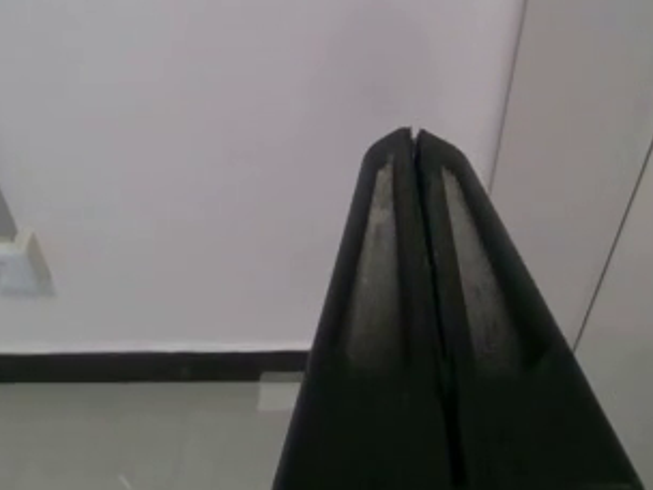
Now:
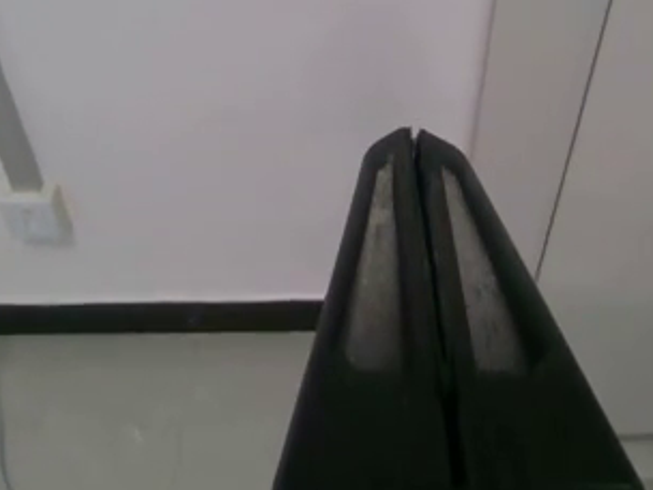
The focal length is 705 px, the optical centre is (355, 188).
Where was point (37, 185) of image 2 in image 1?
[10, 235]
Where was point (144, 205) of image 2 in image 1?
[128, 254]
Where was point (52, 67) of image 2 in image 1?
[22, 111]
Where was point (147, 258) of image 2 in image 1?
[131, 308]
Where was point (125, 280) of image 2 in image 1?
[108, 330]
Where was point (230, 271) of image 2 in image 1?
[222, 322]
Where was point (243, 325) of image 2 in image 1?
[236, 376]
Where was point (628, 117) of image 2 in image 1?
out of view
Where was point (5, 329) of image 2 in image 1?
out of view
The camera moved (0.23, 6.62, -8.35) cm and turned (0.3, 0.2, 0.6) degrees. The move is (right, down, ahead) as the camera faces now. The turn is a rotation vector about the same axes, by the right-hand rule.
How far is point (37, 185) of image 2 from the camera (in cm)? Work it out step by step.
Match in image 1: (10, 235)
Lens distortion: small
Without the rotation = (10, 235) rotated by (-0.3, -0.2, -0.6) degrees = (7, 242)
Disparity in y = 242 - 185 = 57 px
Pixels from centre = 242 - 188 = 54 px
Depth = (focal length * move down - pixels from centre * move ahead) / disparity = (705 * 6.62 - 54 * (-8.35)) / 57 = (4667.1 - (-450.9)) / 57 = 5118 / 57 = 89.8 cm
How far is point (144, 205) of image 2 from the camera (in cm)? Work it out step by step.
Match in image 1: (128, 254)
Lens distortion: small
Without the rotation = (128, 254) rotated by (-0.3, -0.2, -0.6) degrees = (126, 260)
Disparity in y = 260 - 205 = 55 px
Pixels from centre = 260 - 188 = 72 px
Depth = (focal length * move down - pixels from centre * move ahead) / disparity = (705 * 6.62 - 72 * (-8.35)) / 55 = (4667.1 - (-601.2)) / 55 = 5268.3 / 55 = 95.8 cm
